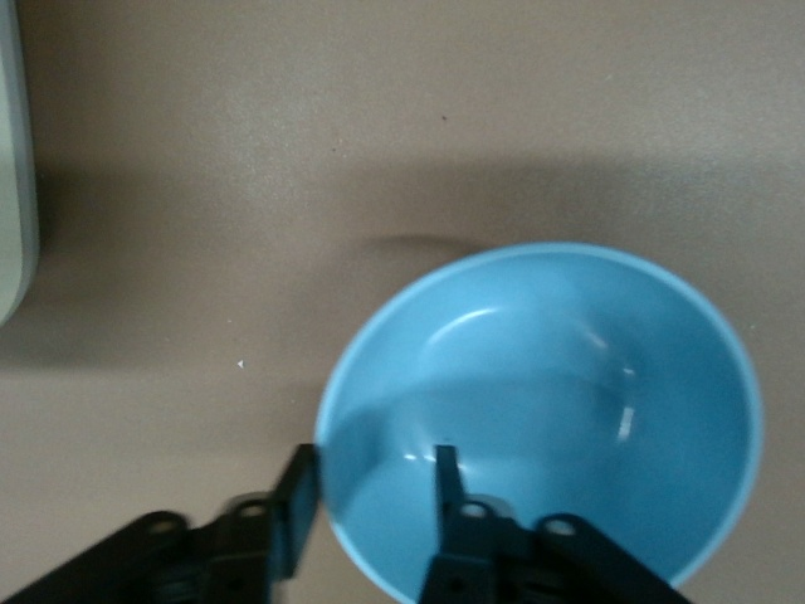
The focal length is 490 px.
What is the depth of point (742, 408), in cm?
14.9
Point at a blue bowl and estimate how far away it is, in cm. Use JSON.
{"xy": [591, 389], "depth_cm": 17.6}
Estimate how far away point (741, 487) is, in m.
0.148
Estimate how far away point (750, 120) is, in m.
0.168
